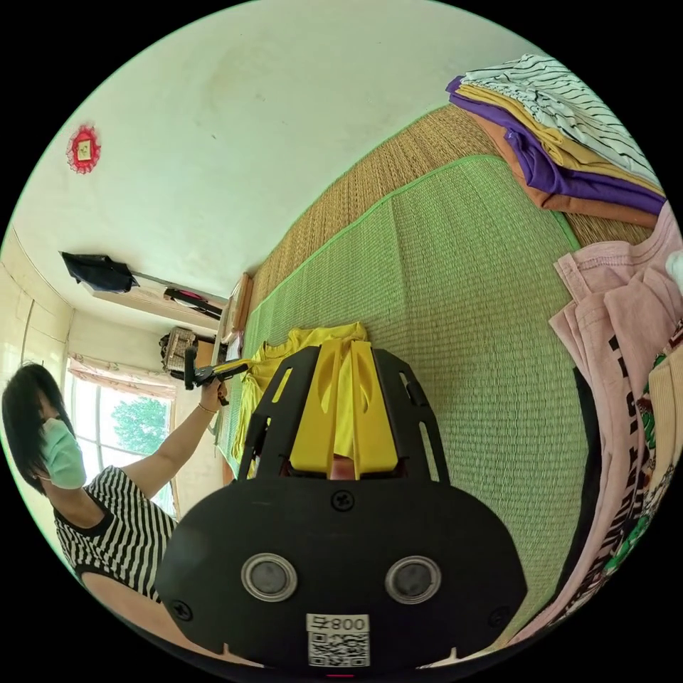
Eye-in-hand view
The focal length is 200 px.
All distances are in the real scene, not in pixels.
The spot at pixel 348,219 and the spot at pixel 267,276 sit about 51 cm from each other.
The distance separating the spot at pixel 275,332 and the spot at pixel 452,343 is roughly 50 cm.
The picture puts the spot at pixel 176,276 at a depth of 97 cm.
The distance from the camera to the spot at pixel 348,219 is 40 cm.
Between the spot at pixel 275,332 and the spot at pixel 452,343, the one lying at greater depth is the spot at pixel 275,332.
